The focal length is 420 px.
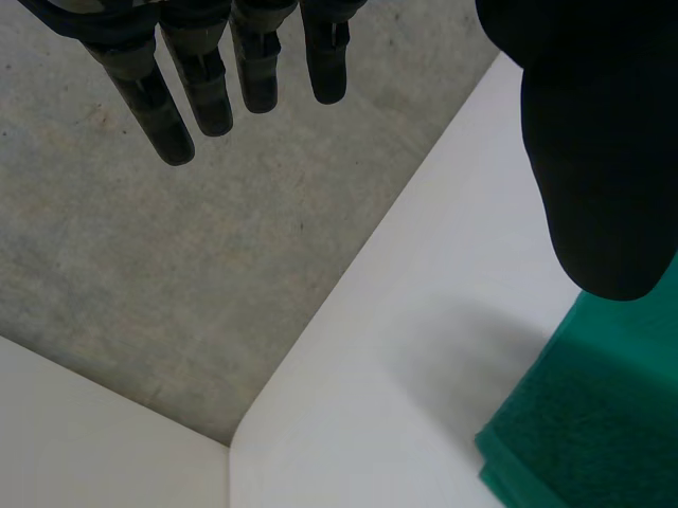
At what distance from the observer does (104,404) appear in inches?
22.21

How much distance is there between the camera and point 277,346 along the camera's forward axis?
66.7 cm

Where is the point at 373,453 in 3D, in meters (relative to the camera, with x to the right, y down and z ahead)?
(0.027, 0.162, 0.342)

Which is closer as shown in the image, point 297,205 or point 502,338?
point 502,338

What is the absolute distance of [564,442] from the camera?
21.8cm

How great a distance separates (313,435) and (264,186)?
1.168 feet

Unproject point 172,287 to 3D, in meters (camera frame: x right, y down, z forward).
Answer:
(-0.247, 0.044, 0.612)

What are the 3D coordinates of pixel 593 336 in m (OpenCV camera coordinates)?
(0.149, 0.046, 0.242)

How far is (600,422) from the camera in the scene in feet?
0.692

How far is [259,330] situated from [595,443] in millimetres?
517

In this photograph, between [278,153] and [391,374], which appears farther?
[278,153]

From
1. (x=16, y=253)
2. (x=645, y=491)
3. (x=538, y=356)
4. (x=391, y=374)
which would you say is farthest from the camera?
(x=16, y=253)

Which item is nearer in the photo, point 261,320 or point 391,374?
point 391,374

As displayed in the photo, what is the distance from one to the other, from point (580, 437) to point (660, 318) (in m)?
0.077

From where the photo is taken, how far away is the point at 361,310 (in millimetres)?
531

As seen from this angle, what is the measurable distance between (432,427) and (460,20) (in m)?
0.625

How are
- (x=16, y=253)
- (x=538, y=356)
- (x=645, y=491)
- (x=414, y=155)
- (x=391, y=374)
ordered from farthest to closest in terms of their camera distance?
1. (x=414, y=155)
2. (x=16, y=253)
3. (x=391, y=374)
4. (x=538, y=356)
5. (x=645, y=491)

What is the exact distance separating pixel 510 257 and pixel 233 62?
0.464 meters

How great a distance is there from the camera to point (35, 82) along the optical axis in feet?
1.729

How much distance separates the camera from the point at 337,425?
0.414 metres

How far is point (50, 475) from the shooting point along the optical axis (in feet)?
1.368

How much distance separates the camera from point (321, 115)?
62.6cm

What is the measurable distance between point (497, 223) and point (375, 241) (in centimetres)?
26.7
